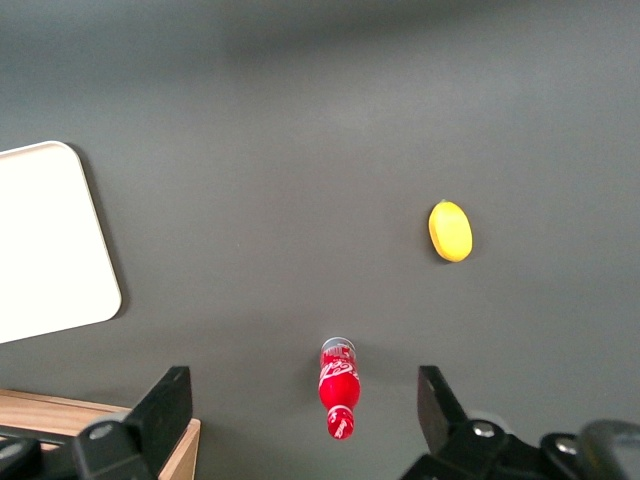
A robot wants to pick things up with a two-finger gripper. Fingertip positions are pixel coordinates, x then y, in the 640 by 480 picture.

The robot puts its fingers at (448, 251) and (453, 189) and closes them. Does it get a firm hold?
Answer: No

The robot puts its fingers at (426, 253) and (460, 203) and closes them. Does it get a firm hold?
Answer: Yes

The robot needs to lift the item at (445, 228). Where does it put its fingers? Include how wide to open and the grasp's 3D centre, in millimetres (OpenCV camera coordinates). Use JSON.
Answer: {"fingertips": [[418, 241], [475, 222]], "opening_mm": 86, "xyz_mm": [175, -12, 551]}

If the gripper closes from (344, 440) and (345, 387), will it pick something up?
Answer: Yes

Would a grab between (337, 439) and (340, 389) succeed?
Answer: Yes

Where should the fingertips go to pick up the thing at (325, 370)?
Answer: [[317, 413], [361, 420]]

